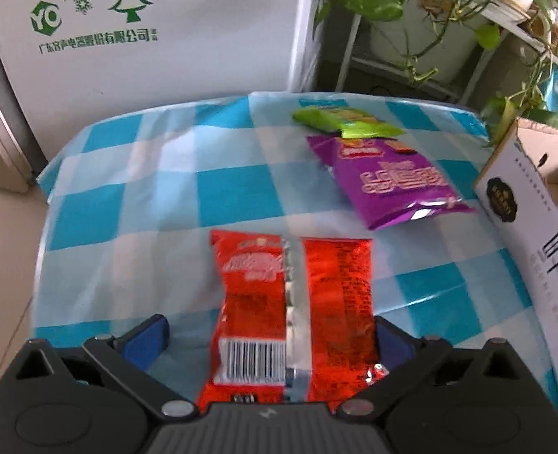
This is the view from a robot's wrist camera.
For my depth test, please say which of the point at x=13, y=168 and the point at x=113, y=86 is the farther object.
the point at x=13, y=168
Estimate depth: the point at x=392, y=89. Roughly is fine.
0.58 metres
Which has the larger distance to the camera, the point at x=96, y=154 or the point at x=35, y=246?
the point at x=35, y=246
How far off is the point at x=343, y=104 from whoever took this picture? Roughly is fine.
0.32 metres
